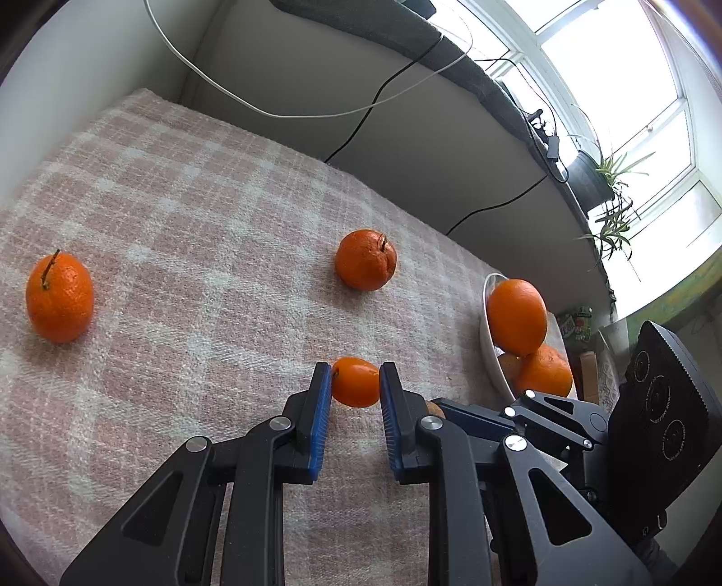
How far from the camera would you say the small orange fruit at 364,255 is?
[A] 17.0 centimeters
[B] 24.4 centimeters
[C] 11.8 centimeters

[A]

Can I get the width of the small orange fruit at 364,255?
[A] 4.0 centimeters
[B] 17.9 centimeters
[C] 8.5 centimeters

[A]

